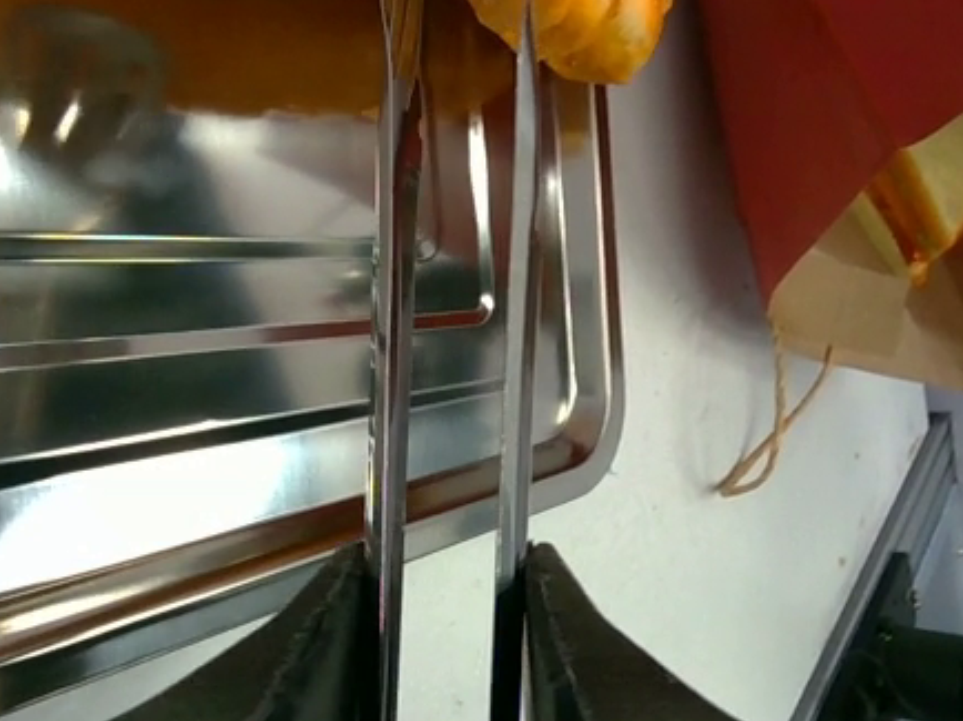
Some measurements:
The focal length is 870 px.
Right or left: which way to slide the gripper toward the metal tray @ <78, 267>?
Left for the metal tray.
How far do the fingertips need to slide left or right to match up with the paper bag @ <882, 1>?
Approximately 13.0 cm to the right.
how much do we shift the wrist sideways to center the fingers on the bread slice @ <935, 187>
22.5 cm to the right.
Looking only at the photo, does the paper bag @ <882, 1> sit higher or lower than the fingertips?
In the photo, the paper bag @ <882, 1> appears higher than the fingertips.
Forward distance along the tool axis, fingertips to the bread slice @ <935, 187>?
The bread slice @ <935, 187> is 28.9 cm ahead.
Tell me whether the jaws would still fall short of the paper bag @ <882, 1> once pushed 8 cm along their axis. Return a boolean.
true
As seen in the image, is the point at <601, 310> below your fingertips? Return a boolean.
False.
